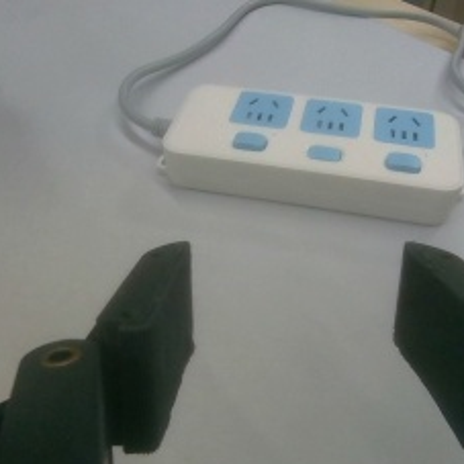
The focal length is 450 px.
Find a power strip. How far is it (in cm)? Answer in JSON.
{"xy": [342, 156], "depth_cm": 24.3}
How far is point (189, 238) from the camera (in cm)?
24.6
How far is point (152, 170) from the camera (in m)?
0.280
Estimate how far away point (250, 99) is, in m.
0.277
